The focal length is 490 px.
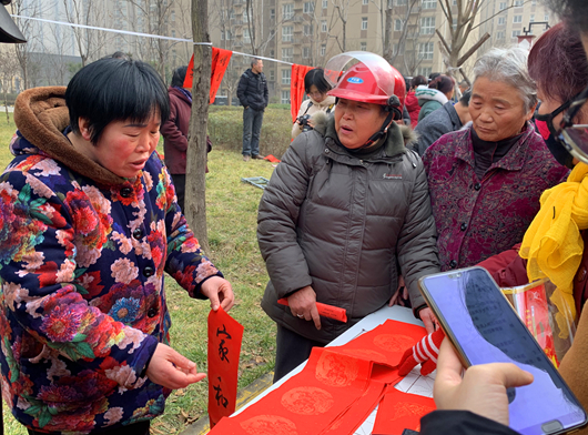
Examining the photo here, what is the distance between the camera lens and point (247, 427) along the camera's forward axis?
1339mm

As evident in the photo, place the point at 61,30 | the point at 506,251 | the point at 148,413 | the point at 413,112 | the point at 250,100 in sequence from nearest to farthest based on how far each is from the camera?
the point at 148,413 → the point at 506,251 → the point at 413,112 → the point at 250,100 → the point at 61,30

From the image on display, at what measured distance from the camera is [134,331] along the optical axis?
4.64ft

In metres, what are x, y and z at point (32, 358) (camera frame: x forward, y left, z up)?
(1.47, 0.77, -0.42)

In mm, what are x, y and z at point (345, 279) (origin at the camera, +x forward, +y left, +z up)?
(2151, -225, -268)

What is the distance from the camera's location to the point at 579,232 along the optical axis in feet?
4.68

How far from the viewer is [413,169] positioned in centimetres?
222

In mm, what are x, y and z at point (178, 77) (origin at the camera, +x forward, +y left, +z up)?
(5570, 1315, 1593)

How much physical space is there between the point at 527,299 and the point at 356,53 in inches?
58.4

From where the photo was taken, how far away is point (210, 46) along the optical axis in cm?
439

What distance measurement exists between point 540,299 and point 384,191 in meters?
0.87

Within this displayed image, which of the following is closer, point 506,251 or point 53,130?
point 53,130

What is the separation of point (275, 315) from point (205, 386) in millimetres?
1294

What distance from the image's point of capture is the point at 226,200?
7704mm

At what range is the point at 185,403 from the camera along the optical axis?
10.1 feet

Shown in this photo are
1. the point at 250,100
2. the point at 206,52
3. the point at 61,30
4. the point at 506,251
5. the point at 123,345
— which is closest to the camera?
the point at 123,345

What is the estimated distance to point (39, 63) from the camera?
14159mm

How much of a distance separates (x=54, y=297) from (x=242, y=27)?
20371mm

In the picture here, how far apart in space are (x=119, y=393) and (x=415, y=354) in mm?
961

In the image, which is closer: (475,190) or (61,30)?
(475,190)

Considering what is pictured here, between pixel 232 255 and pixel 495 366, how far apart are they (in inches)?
191

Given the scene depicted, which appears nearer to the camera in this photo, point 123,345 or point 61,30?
point 123,345

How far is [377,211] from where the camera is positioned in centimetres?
213
